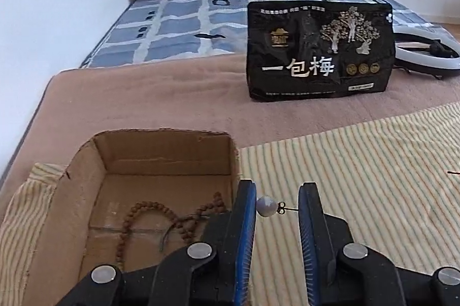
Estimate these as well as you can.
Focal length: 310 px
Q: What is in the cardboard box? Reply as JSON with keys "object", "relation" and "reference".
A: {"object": "string of brown beads", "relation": "in", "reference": "cardboard box"}
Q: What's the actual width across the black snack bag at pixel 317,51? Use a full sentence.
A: Edge to edge, the black snack bag at pixel 317,51 spans 14.8cm.
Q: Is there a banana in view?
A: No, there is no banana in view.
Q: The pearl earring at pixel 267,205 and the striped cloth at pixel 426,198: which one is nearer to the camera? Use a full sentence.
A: Between the pearl earring at pixel 267,205 and the striped cloth at pixel 426,198, the lens is nearest to the pearl earring.
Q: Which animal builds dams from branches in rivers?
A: The beaver
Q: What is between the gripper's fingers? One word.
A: Earring
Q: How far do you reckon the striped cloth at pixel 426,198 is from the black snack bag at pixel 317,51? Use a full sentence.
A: The striped cloth at pixel 426,198 and the black snack bag at pixel 317,51 sit about 26.3cm from each other.
